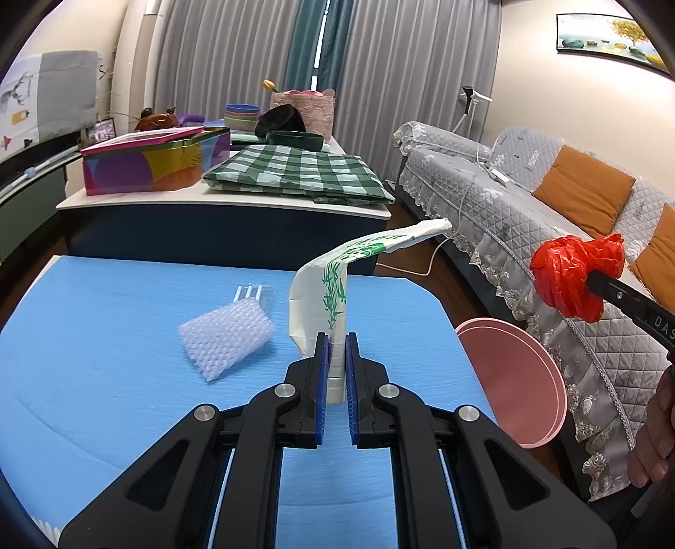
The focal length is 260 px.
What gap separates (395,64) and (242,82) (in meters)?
1.24

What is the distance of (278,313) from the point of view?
299mm

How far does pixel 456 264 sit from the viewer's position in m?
1.00

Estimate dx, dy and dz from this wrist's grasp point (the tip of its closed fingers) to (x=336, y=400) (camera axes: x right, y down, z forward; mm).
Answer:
(0, 28, -11)

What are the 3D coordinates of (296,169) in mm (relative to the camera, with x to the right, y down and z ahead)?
(-70, -180, 414)

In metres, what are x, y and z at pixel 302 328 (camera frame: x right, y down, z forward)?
(-0.020, 0.030, 0.146)

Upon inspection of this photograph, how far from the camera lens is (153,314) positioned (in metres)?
0.25

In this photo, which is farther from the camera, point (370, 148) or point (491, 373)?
point (370, 148)

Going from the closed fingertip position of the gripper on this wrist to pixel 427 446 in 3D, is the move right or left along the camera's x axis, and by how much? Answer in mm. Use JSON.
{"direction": "right", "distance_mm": 22}

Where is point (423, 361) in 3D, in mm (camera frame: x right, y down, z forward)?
(97, 97, 272)

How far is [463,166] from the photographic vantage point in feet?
3.79

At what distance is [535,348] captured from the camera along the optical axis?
1.197ft

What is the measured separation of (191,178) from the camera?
33.1 centimetres

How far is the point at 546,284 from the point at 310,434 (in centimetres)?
21.8

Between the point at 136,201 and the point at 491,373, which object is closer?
the point at 136,201

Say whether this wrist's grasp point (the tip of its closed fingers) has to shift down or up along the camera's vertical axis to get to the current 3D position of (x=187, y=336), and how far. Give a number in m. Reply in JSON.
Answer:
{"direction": "down", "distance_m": 0.023}

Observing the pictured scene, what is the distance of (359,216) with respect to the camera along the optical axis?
33.2 cm

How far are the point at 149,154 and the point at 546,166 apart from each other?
1.76 meters

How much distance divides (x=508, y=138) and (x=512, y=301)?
1456 millimetres

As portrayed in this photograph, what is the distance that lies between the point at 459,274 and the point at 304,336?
3.509ft

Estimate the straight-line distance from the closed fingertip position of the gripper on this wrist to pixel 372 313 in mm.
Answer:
200

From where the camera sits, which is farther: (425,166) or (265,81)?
(425,166)

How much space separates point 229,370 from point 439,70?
2.48 m

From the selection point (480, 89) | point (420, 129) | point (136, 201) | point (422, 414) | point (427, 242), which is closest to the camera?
point (422, 414)

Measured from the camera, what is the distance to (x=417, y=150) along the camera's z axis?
4.588 feet

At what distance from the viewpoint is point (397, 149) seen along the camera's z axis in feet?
6.56

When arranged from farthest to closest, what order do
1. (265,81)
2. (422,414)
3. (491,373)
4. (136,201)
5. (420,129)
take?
1. (420,129)
2. (265,81)
3. (491,373)
4. (136,201)
5. (422,414)
